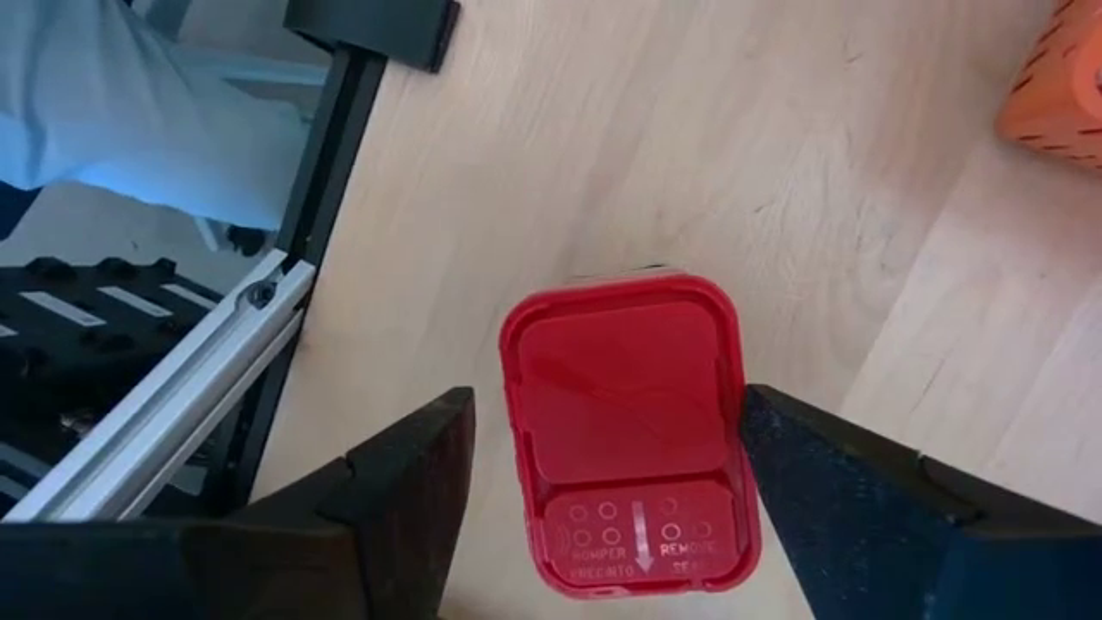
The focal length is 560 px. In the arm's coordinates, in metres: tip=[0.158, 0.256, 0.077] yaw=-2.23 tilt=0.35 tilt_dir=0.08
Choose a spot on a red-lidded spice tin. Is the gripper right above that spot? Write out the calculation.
Red-lidded spice tin: at (629, 429)
Going straight down, the gripper lands at: (606, 406)
Offset right in the picture ≈ 0.004 m
Offset up in the picture ≈ -0.004 m
Picture right, in the arm's axes = (cos(yaw), sin(yaw)) = (cos(-2.23), sin(-2.23)) = (-0.612, -0.790)
Picture up, in the arm's axes = (-sin(yaw), cos(yaw)) = (0.790, -0.612)
Move = offset right * picture right + offset up * picture up = 0.004 * (-0.612, -0.790) + (-0.004) * (0.790, -0.612) = (-0.006, -0.001) m
Goal = tip + move = (0.158, 0.256) + (-0.006, -0.001) = (0.152, 0.255) m
Length of the move = sqrt((-0.006)^2 + (-0.001)^2) = 0.006 m
Lined up (within 0.02 m)? 0.006 < 0.02, so yes
